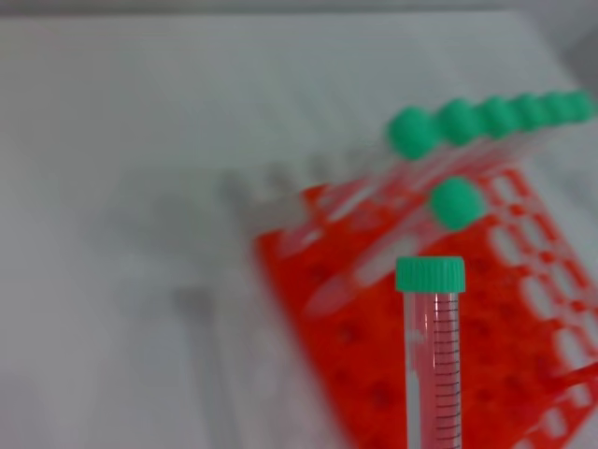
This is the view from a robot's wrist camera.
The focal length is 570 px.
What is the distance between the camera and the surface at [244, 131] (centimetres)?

34.7 centimetres

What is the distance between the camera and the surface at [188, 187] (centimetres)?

30.4 centimetres

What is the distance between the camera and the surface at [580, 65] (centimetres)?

102.1 centimetres

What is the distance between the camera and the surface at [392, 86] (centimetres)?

46.2 centimetres

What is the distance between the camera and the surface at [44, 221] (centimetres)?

25.2 centimetres

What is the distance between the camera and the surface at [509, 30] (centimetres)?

64.1 centimetres

